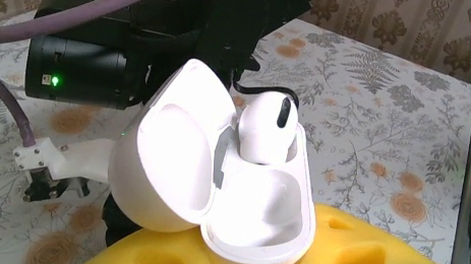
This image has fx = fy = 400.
Prompt: Seen from the reverse side of a transparent slide of this photo, which side of the earbud at (270, 120) is the lid on: right or left?
Response: Right

Prompt: Sliding the lid toward the earbud at (270, 120)? Push it left or right, as the camera sees it?
Response: Right

